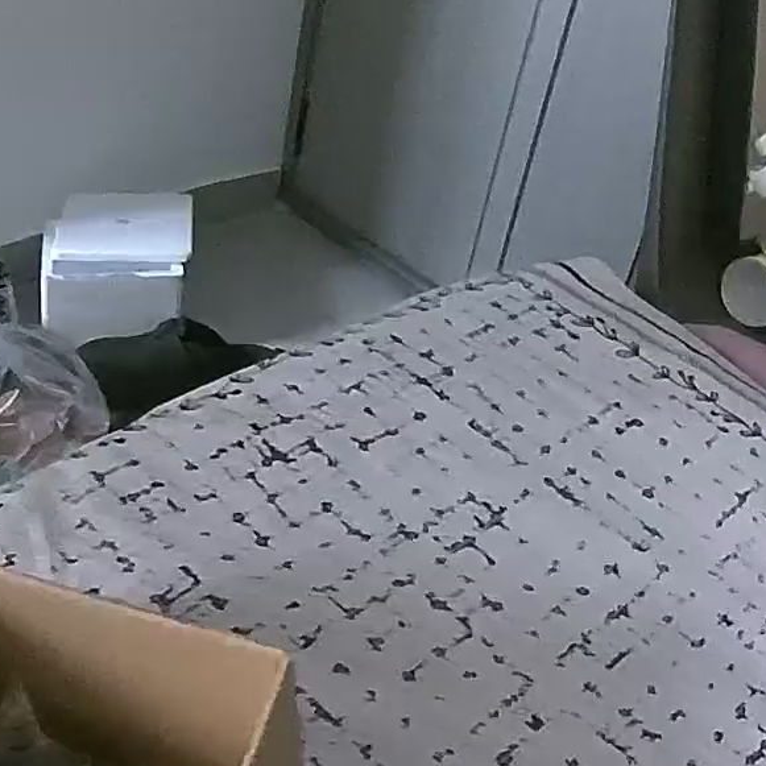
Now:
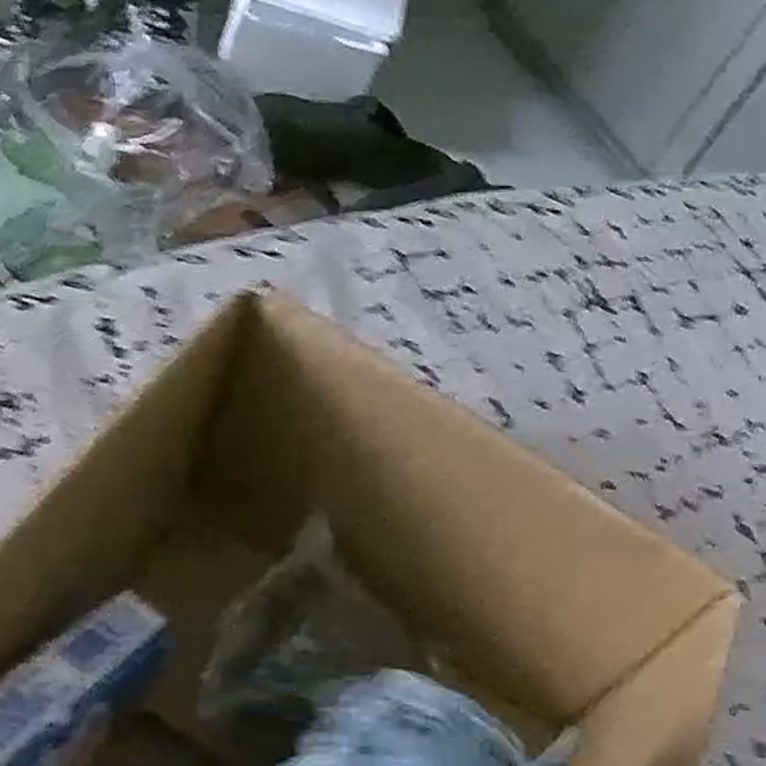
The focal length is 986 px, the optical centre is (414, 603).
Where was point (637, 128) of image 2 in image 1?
[441, 262]
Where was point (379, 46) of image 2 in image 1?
[176, 268]
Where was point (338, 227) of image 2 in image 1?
[48, 467]
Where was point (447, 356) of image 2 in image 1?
[140, 544]
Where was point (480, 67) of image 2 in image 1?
[288, 253]
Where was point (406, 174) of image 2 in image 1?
hidden
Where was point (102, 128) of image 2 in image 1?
out of view
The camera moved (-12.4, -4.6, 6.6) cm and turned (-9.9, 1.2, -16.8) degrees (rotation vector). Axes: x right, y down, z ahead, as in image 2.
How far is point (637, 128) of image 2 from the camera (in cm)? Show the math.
Match in image 1: (441, 262)
Lens distortion: too large to triangulate
Depth ~ 128.3 cm
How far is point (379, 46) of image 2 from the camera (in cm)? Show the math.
Match in image 1: (176, 268)
Lens distortion: too large to triangulate
Depth ~ 104.8 cm
